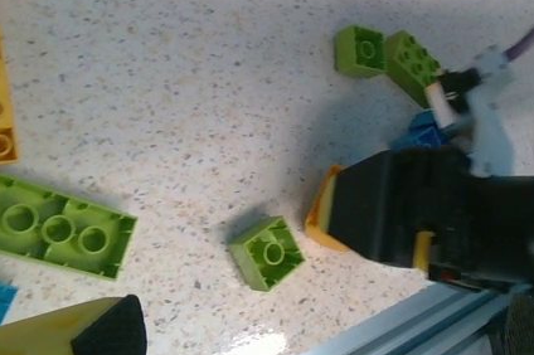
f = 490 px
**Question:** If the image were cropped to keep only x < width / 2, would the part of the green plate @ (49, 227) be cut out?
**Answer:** no

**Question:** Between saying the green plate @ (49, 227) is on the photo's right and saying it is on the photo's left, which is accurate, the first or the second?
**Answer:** the second

